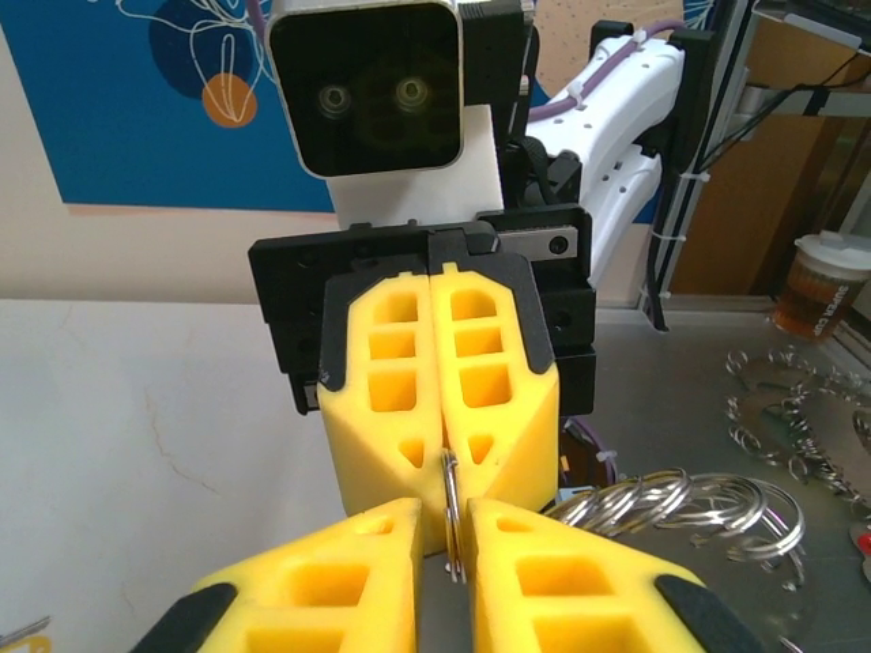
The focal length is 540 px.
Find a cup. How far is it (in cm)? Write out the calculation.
Pixel: (830, 271)
Opposite edges: (809, 337), (840, 234)
Size in pixels = sqrt((840 - 809)^2 + (337 - 234)^2) = 108 px
Physical size ≈ 14.1 cm
Depth = focal length * physical size / size in pixels = 540 * 14.1 / 108 = 70.5 cm
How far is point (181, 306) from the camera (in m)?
0.721
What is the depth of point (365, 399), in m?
0.108
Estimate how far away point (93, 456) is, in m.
0.503
